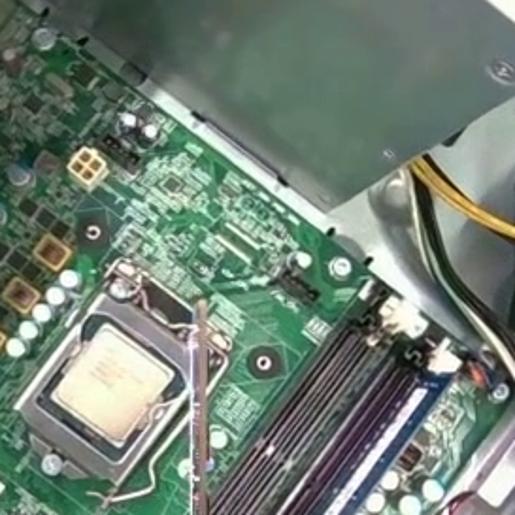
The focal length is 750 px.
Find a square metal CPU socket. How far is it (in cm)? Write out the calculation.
Location: (108, 393)
Endpoints: (61, 454), (161, 322)
Apparent size = √((161 - 61)² + (454 - 322)²) = 166 px
Physical size ≈ 5.7 cm
Depth = focal length · physical size / apparent size = 750 · 5.7 / 166 = 25.8 cm
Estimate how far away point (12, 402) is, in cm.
25.8
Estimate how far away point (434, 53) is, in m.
0.148
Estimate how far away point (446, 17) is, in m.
0.137
